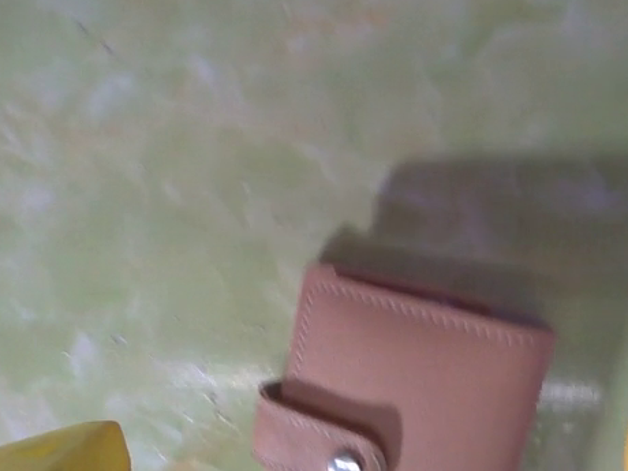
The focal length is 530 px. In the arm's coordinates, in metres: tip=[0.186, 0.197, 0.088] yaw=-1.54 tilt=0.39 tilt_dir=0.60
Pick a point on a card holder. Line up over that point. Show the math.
Card holder: pixel (432, 412)
Going straight down, the gripper lands at: (418, 341)
Error right in the picture ≈ 0.003 m
Error up in the picture ≈ -0.020 m
Picture right, in the arm's axes = (cos(yaw), sin(yaw)) = (cos(-1.54), sin(-1.54)) = (0.031, -1.000)
Picture up, in the arm's axes = (-sin(yaw), cos(yaw)) = (1.000, 0.031)
Move = error right · picture right + error up · picture up = 0.003 · (0.031, -1.000) + (-0.020) · (1.000, 0.031) = (-0.020, -0.004) m
Goal = tip + move = (0.186, 0.197) + (-0.020, -0.004) = (0.166, 0.193) m
Distance to move = √((-0.020)² + (-0.004)²) = 0.02040 m
Lined up to begin with (within 0.02 m)? 0.02040 ≥ 0.02, so no
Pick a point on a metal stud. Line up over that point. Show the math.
Metal stud: pixel (346, 468)
Going straight down, the gripper lands at: (418, 341)
Error right in the picture ≈ -0.021 m
Error up in the picture ≈ -0.037 m
Picture right, in the arm's axes = (cos(yaw), sin(yaw)) = (cos(-1.54), sin(-1.54)) = (0.031, -1.000)
Picture up, in the arm's axes = (-sin(yaw), cos(yaw)) = (1.000, 0.031)
Move = error right · picture right + error up · picture up = -0.021 · (0.031, -1.000) + (-0.037) · (1.000, 0.031) = (-0.038, 0.020) m
Goal = tip + move = (0.186, 0.197) + (-0.038, 0.020) = (0.148, 0.217) m
Distance to move = √((-0.038)² + 0.020²) = 0.043 m
Lined up to begin with (within 0.02 m)? 0.043 ≥ 0.02, so no
